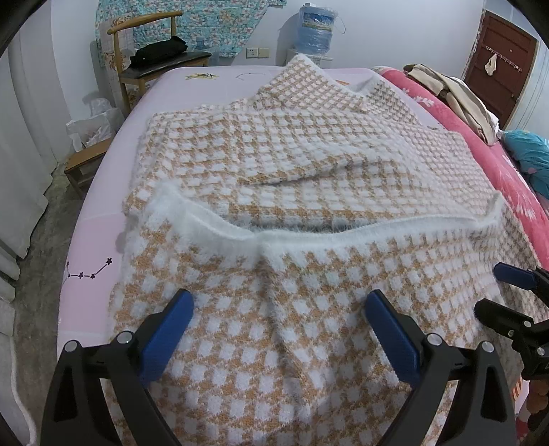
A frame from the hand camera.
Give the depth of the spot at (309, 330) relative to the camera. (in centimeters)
9.4 centimeters
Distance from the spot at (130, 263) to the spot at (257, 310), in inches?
2.6 inches
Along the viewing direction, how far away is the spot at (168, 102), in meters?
0.265 meters
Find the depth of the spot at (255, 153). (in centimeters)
15.5 centimeters
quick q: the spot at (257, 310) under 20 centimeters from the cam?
yes
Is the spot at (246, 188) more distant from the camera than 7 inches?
no
